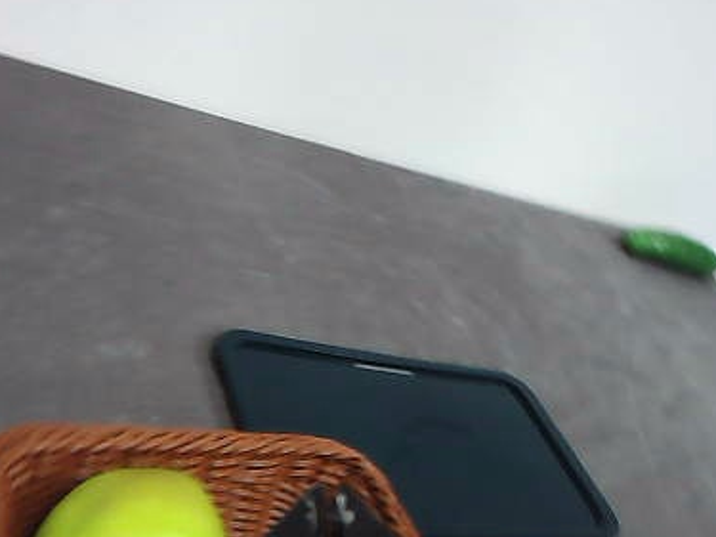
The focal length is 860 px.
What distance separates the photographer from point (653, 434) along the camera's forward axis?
734 mm

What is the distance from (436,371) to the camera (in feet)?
2.109

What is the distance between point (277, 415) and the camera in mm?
515

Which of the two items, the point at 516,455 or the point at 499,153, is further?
the point at 499,153

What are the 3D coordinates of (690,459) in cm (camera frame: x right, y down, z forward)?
(27.8, 16.1, 72.8)

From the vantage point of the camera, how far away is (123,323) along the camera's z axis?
0.522m

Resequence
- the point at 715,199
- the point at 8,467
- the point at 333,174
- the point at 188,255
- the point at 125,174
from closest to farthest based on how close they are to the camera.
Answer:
the point at 8,467
the point at 188,255
the point at 125,174
the point at 333,174
the point at 715,199

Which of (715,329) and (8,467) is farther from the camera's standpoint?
(715,329)

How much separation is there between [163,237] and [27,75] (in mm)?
215

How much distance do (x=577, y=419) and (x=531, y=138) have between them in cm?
41.4

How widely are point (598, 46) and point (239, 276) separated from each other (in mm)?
529

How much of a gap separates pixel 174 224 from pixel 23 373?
218 millimetres

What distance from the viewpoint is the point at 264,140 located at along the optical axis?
848mm

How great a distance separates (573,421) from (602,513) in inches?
4.32

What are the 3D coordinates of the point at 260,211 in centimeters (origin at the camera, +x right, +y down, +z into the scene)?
(-8.1, -4.8, 72.6)

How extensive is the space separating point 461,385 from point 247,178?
0.268 meters

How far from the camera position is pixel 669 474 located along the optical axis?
0.690 m

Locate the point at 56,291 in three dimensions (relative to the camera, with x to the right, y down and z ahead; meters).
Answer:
(-0.182, 0.014, 0.518)

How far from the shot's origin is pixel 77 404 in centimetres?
44.9

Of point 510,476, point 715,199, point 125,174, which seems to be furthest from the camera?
point 715,199

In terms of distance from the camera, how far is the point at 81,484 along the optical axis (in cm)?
32.0

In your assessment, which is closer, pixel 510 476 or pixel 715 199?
pixel 510 476

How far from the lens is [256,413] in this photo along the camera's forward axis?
0.506m
